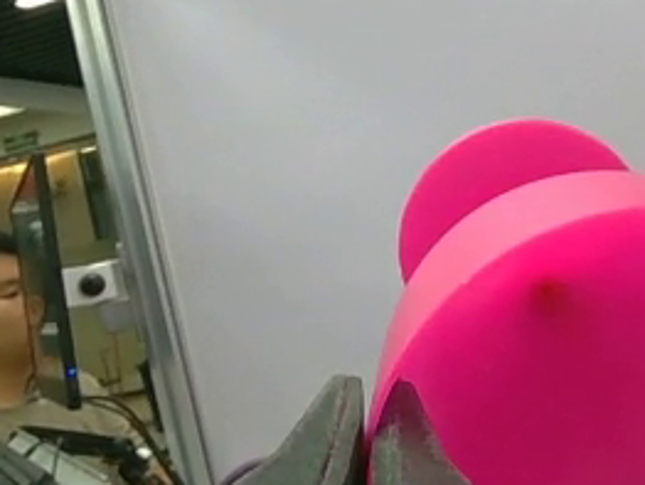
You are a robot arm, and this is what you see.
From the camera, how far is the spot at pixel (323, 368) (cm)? 88.7 cm
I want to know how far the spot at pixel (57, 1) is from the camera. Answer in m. 4.961 m
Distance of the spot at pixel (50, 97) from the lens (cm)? 589.5 cm
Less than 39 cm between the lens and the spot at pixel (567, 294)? yes
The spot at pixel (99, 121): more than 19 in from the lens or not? yes
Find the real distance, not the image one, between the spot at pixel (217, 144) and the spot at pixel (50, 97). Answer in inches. 207.5 in
